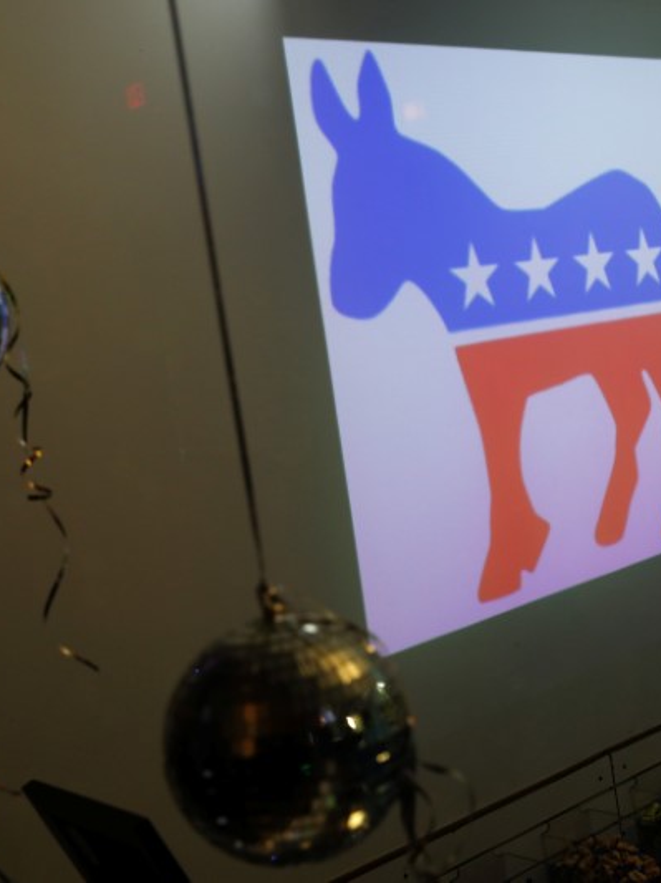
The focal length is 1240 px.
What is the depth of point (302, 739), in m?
1.03
